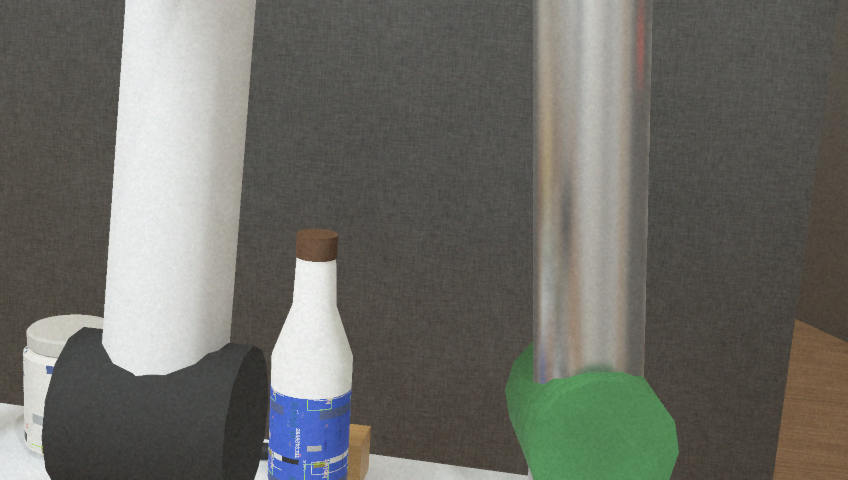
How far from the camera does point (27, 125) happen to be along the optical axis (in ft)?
4.945

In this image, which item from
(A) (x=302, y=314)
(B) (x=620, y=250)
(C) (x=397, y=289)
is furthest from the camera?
(C) (x=397, y=289)

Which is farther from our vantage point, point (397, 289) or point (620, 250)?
point (397, 289)

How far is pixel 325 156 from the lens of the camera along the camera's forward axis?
1.447 metres

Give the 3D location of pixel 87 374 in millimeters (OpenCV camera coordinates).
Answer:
(-173, 69, 669)

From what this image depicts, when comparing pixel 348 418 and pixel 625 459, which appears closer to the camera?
pixel 625 459

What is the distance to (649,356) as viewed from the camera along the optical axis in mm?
1430

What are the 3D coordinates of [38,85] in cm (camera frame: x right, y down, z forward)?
(-44.1, -17.7, 149.3)

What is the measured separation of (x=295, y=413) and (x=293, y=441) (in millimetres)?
22

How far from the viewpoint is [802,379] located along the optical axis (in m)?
3.703

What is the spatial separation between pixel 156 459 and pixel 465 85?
0.808 m

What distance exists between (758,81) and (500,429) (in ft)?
1.574

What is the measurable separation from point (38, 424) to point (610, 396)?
49.6 centimetres

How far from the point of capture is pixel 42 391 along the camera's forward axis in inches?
41.93

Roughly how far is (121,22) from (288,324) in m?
0.638

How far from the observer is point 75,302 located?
1.550 m

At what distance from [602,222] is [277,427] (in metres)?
0.294

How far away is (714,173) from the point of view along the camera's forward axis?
136.9cm

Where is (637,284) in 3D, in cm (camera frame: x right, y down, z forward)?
(14.1, 2.9, 85.9)

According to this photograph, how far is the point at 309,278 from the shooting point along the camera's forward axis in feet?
3.069

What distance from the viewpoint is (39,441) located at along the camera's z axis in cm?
107.8

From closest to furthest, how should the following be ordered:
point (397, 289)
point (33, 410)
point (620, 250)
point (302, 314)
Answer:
1. point (620, 250)
2. point (302, 314)
3. point (33, 410)
4. point (397, 289)

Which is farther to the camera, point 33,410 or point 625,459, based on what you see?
point 33,410
